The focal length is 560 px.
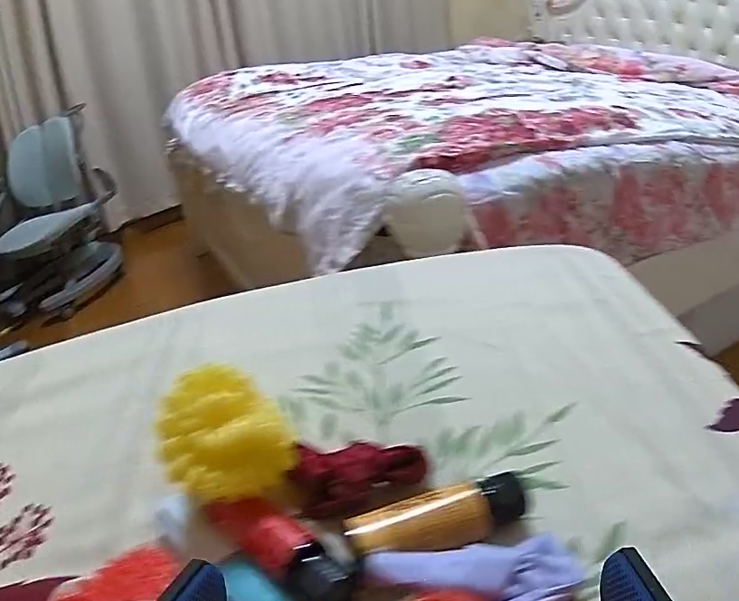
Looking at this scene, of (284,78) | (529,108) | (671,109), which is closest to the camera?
(529,108)

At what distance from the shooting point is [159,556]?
0.162 metres

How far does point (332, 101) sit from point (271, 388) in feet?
3.571

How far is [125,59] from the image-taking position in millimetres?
2405

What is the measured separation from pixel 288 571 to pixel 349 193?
0.554 meters

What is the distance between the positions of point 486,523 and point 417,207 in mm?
456

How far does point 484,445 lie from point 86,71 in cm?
282.7

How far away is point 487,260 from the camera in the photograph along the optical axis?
0.419 meters

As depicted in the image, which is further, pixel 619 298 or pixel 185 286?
pixel 185 286

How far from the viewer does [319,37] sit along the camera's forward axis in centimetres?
283.4

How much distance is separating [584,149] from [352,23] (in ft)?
8.286

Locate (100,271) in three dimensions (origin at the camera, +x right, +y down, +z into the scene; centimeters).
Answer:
(-115.0, -16.7, 220.3)

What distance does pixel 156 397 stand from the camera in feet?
1.046

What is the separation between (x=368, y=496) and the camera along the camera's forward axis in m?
0.207

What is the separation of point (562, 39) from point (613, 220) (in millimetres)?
2311

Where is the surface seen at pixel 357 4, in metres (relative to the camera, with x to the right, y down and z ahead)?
(-0.091, -1.703, 2.846)

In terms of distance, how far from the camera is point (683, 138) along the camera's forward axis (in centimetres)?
88.6

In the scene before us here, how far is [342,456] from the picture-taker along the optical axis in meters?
0.226

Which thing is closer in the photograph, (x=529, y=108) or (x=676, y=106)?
(x=529, y=108)

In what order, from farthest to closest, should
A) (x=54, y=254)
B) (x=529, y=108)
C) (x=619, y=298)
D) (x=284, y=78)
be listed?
(x=54, y=254), (x=284, y=78), (x=529, y=108), (x=619, y=298)

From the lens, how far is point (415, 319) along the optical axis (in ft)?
1.157

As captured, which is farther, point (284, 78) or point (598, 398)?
point (284, 78)

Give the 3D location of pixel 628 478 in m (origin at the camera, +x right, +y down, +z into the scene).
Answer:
(0.114, 0.075, 0.216)
